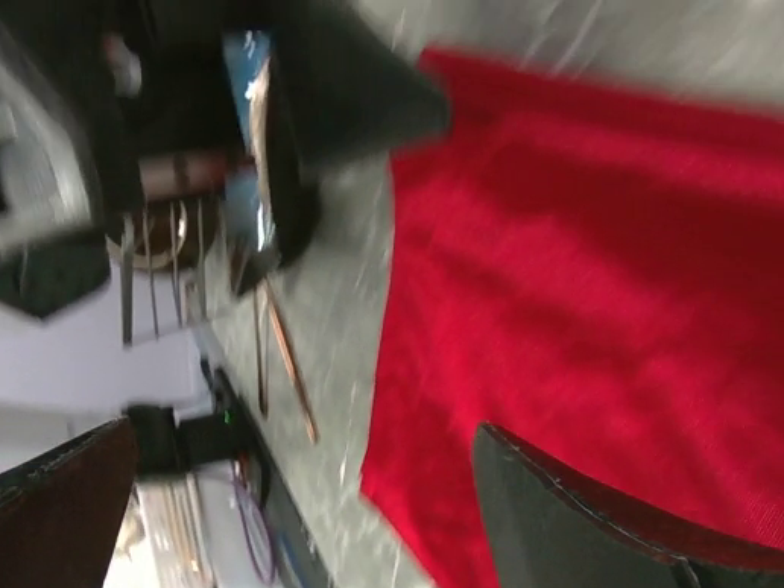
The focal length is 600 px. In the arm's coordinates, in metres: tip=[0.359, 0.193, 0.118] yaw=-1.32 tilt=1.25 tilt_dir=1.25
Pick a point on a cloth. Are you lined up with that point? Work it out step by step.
Cloth: at (591, 300)
Where the gripper would land if lowered vertically: (608, 381)
Gap right in the image ≈ -0.010 m
Gap up in the image ≈ 0.023 m
Image right, in the arm's axes = (cos(yaw), sin(yaw)) = (cos(-1.32), sin(-1.32)) = (0.248, -0.969)
Image up, in the arm's axes = (-sin(yaw), cos(yaw)) = (0.969, 0.248)
Move = gap right × image right + gap up × image up = -0.010 × (0.248, -0.969) + 0.023 × (0.969, 0.248) = (0.020, 0.015) m
Goal = tip + move = (0.359, 0.193) + (0.020, 0.015) = (0.379, 0.208) m
Distance to move = √(0.020² + 0.015²) = 0.025 m
Lined up (within 0.02 m)? 0.025 ≥ 0.02, so no
